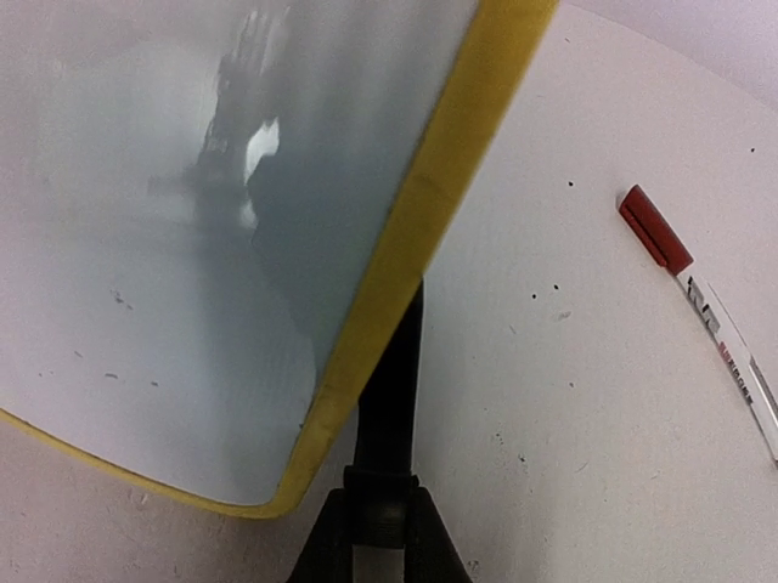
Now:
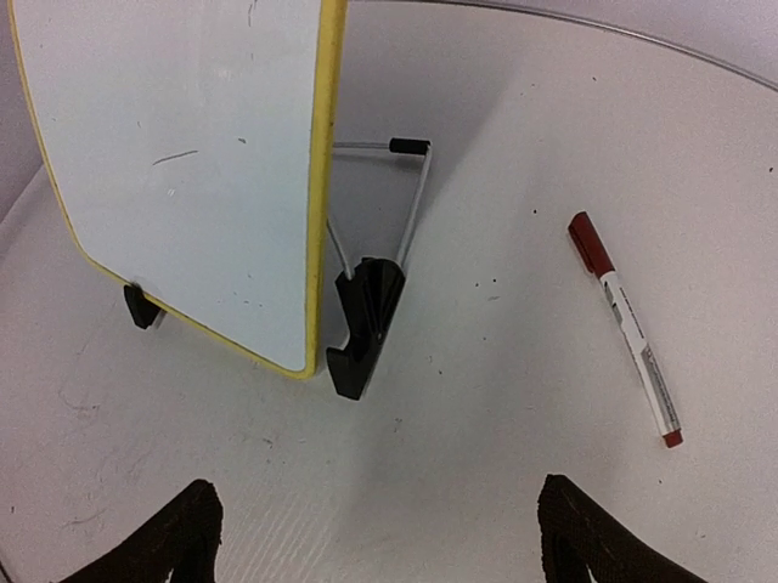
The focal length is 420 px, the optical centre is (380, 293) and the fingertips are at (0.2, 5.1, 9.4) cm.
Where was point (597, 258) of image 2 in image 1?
[671, 248]
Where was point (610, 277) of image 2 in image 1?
[693, 270]
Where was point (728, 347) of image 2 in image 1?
out of view
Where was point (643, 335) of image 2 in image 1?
[745, 343]
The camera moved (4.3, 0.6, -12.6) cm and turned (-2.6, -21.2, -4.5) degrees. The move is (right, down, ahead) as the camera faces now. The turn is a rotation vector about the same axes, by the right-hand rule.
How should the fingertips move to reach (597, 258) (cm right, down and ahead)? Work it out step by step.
Same point in image 1: (671, 248)
Lens distortion: too large to triangulate
Depth by eye ≈ 21.5 cm
Right of the camera ≈ 12.3 cm
Down from the camera ≈ -2.0 cm
Offset = (right, down, depth) - fingertips = (12.3, -2.0, 21.5) - (0.2, 5.1, 9.4) = (12.1, -7.1, 12.1) cm
Would closing now pinch that exact spot? no
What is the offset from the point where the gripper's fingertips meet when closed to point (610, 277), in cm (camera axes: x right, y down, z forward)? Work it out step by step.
Same point in image 1: (693, 270)
Lens distortion: too large to triangulate
Depth by eye ≈ 20.8 cm
Right of the camera ≈ 12.7 cm
Down from the camera ≈ -0.9 cm
Offset = (right, down, depth) - fingertips = (12.7, -0.9, 20.8) - (0.2, 5.1, 9.4) = (12.5, -6.0, 11.4) cm
Would closing now pinch that exact spot? no
